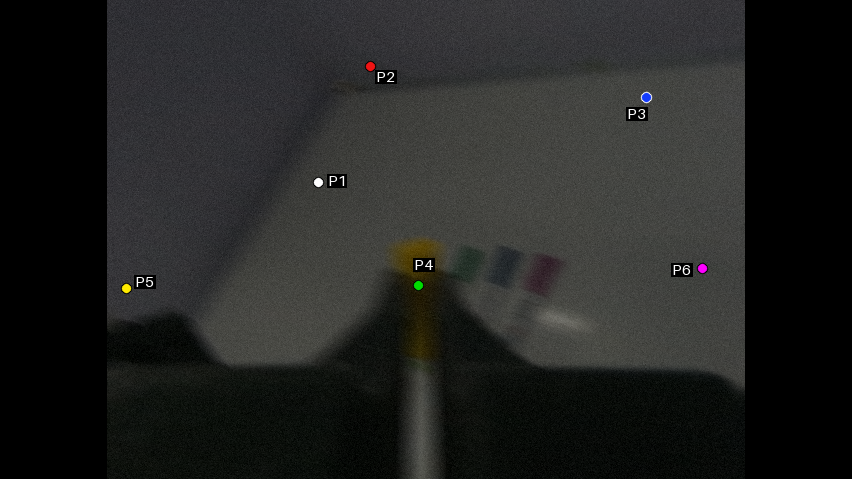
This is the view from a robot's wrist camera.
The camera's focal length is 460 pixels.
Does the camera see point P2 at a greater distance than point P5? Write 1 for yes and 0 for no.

1

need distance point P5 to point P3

Around 745 millimeters, point to point.

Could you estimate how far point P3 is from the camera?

Estimated at 489 millimeters.

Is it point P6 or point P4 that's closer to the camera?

Point P4, by the look of it.

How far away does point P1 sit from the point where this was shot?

Estimated at 746 millimeters.

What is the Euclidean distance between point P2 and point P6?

Estimated: 619 millimeters.

